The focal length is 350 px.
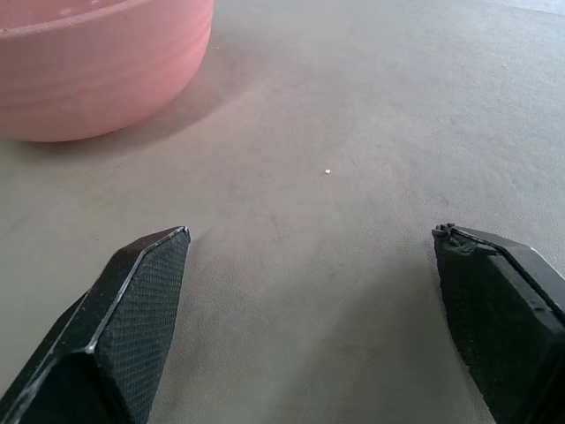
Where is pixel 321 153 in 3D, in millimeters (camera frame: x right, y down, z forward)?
(17, -22, 133)

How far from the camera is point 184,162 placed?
136 millimetres

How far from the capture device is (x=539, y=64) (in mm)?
157

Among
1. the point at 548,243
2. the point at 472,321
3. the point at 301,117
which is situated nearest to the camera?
the point at 472,321

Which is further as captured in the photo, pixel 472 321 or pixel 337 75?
pixel 337 75

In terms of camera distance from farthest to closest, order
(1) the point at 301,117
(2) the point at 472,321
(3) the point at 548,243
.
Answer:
1. (1) the point at 301,117
2. (3) the point at 548,243
3. (2) the point at 472,321

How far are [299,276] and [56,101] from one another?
9.8cm

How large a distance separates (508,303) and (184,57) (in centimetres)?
12.9

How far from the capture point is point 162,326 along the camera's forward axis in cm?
7.7

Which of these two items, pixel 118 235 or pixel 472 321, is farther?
pixel 118 235

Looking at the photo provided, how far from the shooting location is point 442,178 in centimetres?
12.1

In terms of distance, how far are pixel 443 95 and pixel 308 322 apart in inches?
4.55

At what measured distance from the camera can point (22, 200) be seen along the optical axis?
13.0 centimetres

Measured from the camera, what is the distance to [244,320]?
0.095m

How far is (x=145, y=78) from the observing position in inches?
4.86

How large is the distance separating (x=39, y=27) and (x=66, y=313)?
84mm

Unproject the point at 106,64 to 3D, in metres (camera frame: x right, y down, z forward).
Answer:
(-0.055, -0.047, 0.111)

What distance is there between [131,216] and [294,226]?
57 mm

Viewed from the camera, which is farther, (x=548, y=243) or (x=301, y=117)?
(x=301, y=117)

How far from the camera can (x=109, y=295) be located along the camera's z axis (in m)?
0.063

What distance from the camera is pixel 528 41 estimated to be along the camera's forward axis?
16.8 centimetres

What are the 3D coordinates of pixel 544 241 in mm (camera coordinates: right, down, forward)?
(80, 9, 104)

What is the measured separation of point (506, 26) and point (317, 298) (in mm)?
179
